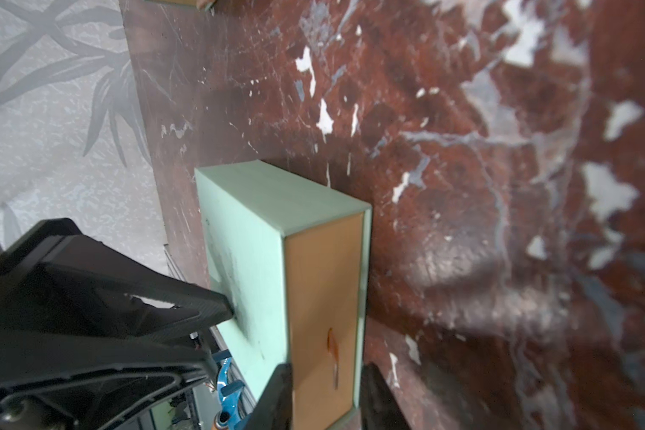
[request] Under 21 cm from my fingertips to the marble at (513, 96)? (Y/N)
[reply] Y.
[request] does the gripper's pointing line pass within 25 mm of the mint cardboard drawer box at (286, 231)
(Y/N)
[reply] N.
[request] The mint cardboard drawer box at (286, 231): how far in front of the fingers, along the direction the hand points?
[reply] 0.006 m.
